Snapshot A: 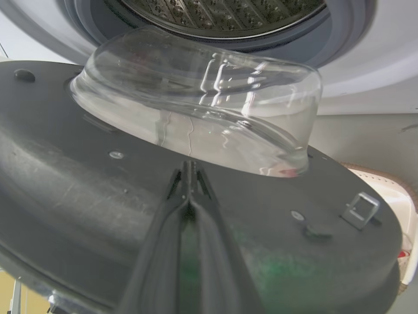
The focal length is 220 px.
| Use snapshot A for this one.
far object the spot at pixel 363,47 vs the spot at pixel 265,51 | spot at pixel 265,51 |
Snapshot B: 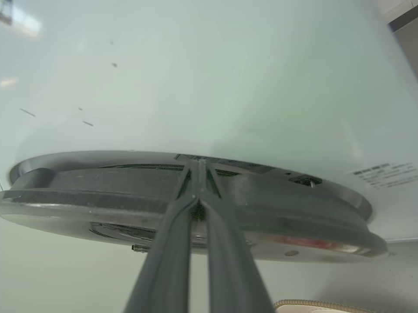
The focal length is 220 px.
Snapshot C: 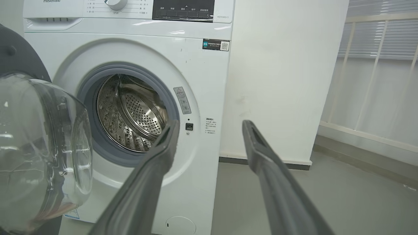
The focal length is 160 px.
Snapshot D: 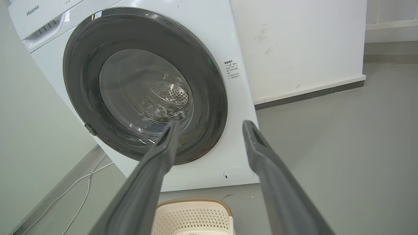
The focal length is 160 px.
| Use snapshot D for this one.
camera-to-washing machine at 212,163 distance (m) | 0.616 |
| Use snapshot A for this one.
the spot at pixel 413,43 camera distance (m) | 0.222 |
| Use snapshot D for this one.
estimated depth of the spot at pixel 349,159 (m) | 0.629 |
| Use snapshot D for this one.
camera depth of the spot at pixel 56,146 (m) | 1.103 |
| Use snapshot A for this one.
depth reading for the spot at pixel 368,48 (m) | 0.258 |
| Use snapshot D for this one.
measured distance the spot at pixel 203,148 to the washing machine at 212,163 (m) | 0.124 |
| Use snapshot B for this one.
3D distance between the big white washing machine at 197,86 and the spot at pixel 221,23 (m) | 0.031 |
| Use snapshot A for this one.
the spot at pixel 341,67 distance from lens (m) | 0.313 |
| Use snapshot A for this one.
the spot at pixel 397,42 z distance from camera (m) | 0.232 |
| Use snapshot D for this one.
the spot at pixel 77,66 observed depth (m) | 0.441 |
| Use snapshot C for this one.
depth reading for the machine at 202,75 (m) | 0.430 |
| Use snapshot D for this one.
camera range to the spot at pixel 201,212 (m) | 0.560 |
